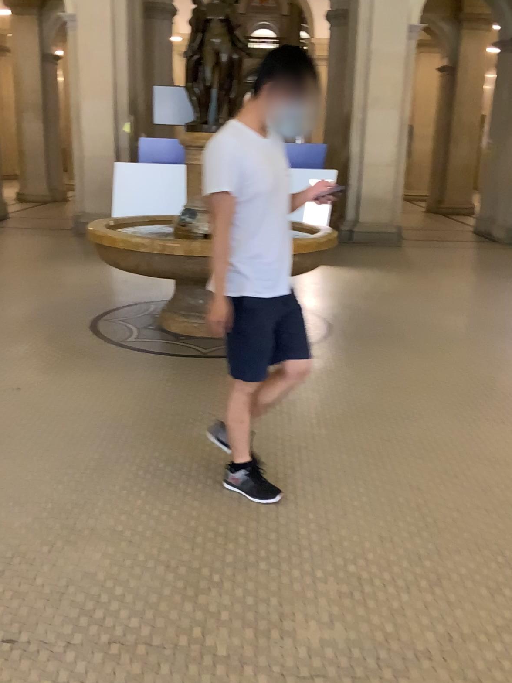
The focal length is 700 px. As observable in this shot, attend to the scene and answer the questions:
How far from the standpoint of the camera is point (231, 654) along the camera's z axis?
201 cm

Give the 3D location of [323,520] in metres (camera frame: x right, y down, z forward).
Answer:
(0.27, 0.71, 2.76)

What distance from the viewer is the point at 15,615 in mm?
2164

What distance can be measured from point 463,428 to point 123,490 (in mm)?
1833

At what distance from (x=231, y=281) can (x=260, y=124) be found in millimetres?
580

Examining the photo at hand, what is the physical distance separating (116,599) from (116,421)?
4.98ft

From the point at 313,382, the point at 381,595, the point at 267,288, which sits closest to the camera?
the point at 381,595

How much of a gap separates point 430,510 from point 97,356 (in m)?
2.64

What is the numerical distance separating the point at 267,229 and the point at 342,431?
1406 mm

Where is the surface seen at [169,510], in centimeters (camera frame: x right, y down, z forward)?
(-35, 68, 281)

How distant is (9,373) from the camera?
4.39 meters

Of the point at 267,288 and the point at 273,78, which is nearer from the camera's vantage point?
the point at 273,78

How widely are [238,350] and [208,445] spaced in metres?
0.92

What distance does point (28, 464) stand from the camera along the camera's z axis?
3.18 metres

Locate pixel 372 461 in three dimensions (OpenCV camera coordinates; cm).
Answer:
(55, 57, 329)

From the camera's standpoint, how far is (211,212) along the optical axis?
2.44 meters

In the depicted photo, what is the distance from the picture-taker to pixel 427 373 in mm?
4536

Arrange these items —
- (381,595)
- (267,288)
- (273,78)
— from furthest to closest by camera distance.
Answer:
(267,288), (273,78), (381,595)

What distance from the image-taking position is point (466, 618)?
2.19 metres

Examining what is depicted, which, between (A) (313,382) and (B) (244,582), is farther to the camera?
(A) (313,382)

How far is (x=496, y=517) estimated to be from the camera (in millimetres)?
2815

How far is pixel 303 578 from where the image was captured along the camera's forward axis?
2.38 metres
